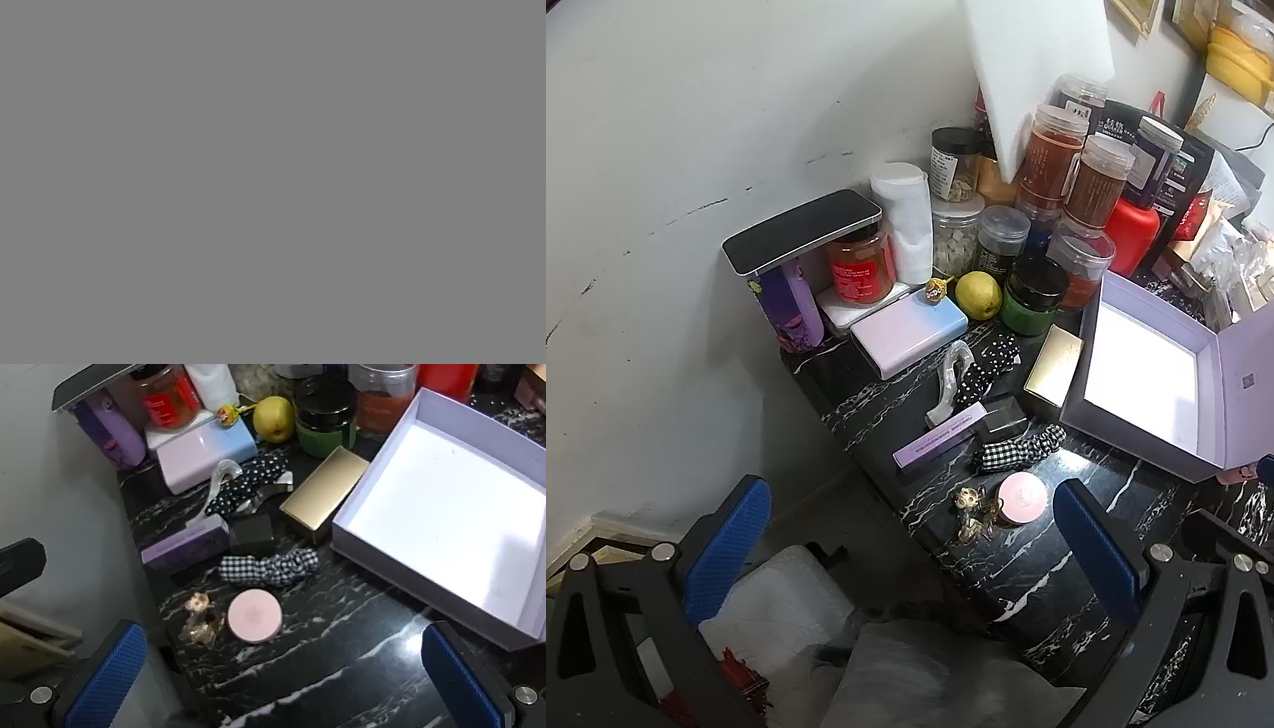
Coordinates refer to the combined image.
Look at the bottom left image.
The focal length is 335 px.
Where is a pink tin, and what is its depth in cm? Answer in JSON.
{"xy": [253, 616], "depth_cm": 30.0}
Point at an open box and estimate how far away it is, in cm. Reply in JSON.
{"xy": [454, 500], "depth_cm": 34.4}
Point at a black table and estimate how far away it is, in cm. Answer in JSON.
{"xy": [345, 696], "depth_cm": 27.4}
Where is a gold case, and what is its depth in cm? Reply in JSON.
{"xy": [325, 492], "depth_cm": 33.3}
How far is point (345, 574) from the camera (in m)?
0.329
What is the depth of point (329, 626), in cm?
30.7
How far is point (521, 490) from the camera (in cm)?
33.7
